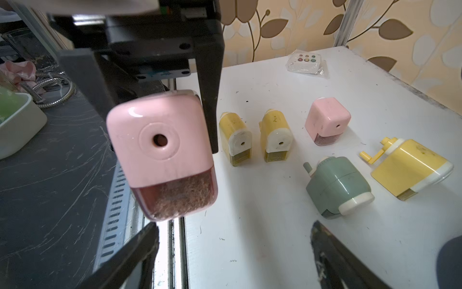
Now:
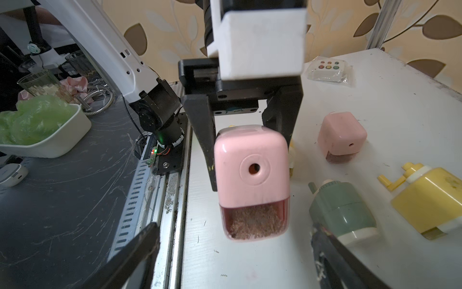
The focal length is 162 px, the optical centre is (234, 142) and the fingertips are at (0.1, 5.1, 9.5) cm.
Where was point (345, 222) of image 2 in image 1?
[345, 191]
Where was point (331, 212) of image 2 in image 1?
[332, 184]
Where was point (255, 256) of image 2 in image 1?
[261, 237]
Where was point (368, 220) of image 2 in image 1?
[364, 186]
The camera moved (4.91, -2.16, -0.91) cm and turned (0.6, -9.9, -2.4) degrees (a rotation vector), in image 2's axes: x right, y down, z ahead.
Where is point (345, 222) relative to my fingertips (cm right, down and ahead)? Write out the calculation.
Match in image 1: (345, 191)
Lens distortion: small
Without the rotation = (345, 191) rotated by (-0.6, 9.9, 2.4) degrees = (390, 206)
Parallax in x = 390 - 345 = 45 px
Pixels from centre = 390 - 234 = 156 px
Depth = (focal length * move right - pixels from centre * move ahead) / parallax = (162 * 4.91 - 156 * (-0.91)) / 45 = (795.42 - (-141.96)) / 45 = 937.38 / 45 = 20.8 cm
Right of the camera: about 14.2 cm
Down from the camera: about 9.7 cm
From the fingertips = (right, down, depth) - fingertips = (14.2, 9.7, 20.8) - (0.1, 5.1, 9.5) = (14.1, 4.6, 11.3) cm
Between the fingers? no
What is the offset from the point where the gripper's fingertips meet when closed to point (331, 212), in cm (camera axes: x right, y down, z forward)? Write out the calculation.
Match in image 1: (332, 184)
Lens distortion: small
Without the rotation = (332, 184) rotated by (-0.6, 9.9, 2.4) degrees = (373, 197)
Parallax in x = 373 - 331 = 42 px
Pixels from centre = 373 - 234 = 139 px
Depth = (focal length * move right - pixels from centre * move ahead) / parallax = (162 * 4.91 - 139 * (-0.91)) / 42 = (795.42 - (-126.49)) / 42 = 921.91 / 42 = 22.0 cm
Right of the camera: about 13.1 cm
Down from the camera: about 8.8 cm
From the fingertips = (right, down, depth) - fingertips = (13.1, 8.8, 22.0) - (0.1, 5.1, 9.5) = (13.0, 3.7, 12.5) cm
Between the fingers? no
